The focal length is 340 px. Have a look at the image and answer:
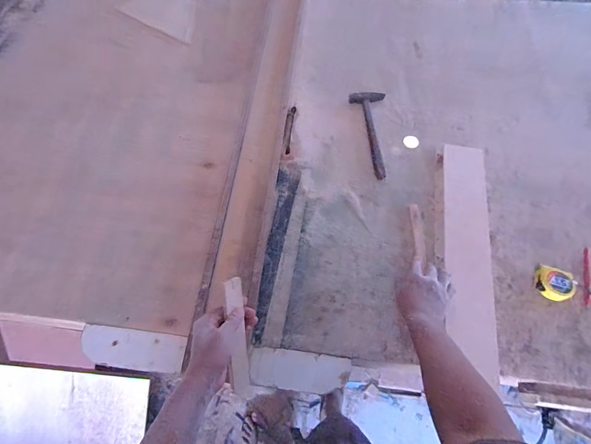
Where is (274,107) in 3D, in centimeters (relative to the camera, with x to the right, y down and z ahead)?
(-6.0, -30.8, 90.0)

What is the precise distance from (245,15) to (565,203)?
1011 mm

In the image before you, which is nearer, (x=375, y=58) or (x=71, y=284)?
(x=71, y=284)

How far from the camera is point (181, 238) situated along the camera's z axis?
72.7cm

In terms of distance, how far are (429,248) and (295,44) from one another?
0.711m

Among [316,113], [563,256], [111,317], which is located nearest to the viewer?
[111,317]

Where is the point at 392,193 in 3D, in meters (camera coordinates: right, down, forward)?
(0.228, -0.069, 0.818)

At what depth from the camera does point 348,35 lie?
105.8 cm

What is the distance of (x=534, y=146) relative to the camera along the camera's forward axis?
879mm

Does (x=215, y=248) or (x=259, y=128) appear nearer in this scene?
(x=215, y=248)

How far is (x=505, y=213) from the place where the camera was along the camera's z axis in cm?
82.2

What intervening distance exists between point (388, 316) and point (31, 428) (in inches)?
49.93

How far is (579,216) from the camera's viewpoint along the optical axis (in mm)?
819

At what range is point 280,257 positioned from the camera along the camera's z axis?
2.488 feet

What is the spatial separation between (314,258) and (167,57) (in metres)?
0.703

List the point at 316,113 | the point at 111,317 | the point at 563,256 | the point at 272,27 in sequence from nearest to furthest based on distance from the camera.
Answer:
the point at 111,317
the point at 563,256
the point at 316,113
the point at 272,27

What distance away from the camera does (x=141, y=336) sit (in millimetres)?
652

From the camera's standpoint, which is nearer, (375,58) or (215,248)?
(215,248)

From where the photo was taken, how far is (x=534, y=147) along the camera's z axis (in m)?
0.879

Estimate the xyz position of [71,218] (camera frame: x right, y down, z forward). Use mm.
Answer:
(-519, -7, 738)

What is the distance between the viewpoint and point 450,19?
3.521 feet

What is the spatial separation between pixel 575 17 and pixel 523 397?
115.8 cm

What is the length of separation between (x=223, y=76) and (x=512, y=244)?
837 mm
